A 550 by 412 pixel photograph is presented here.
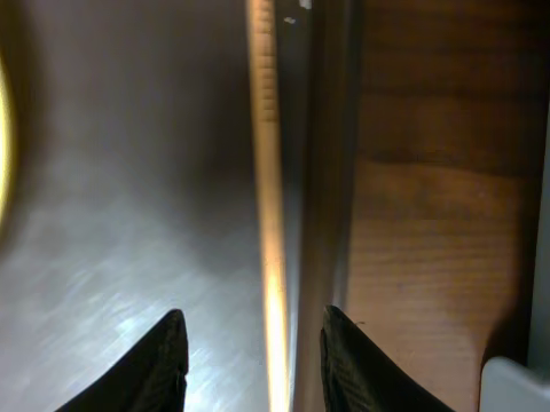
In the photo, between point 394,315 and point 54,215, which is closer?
point 54,215

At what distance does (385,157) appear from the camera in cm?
14.7

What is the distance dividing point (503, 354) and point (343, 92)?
131mm

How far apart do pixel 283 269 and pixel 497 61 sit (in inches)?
4.56

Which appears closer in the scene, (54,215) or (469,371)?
(54,215)

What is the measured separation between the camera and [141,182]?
0.435 feet

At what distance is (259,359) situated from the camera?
14.8cm

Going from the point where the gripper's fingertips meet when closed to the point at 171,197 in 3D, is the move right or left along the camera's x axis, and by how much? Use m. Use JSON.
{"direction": "left", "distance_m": 0.031}

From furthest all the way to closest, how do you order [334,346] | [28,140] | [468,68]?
[468,68] > [28,140] > [334,346]

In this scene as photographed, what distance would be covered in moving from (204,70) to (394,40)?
7.2 centimetres

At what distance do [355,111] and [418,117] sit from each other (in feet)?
0.083

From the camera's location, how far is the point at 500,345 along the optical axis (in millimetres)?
167

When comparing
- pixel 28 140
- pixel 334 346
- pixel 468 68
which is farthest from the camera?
pixel 468 68

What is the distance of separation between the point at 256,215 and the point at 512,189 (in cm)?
10.5

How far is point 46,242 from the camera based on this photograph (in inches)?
5.12

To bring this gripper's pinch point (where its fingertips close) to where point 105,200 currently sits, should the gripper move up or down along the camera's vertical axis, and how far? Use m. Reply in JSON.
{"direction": "up", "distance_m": 0.036}

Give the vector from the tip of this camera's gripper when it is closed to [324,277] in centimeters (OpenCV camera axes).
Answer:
(2.7, -0.6, 5.3)

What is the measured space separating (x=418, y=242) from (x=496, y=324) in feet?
0.171

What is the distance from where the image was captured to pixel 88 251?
5.23 inches

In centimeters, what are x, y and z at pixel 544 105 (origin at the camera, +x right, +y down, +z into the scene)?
(10.7, -4.0, 15.5)

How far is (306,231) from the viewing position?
0.474ft

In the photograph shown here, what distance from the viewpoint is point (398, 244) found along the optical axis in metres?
0.154

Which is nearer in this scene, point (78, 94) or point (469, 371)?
point (78, 94)

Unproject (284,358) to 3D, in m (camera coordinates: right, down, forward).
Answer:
(0.004, 0.061, 0.150)

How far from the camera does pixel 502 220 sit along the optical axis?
159 mm

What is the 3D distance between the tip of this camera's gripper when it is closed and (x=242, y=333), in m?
0.054

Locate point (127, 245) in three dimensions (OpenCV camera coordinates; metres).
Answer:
(-0.055, 0.015, 0.135)
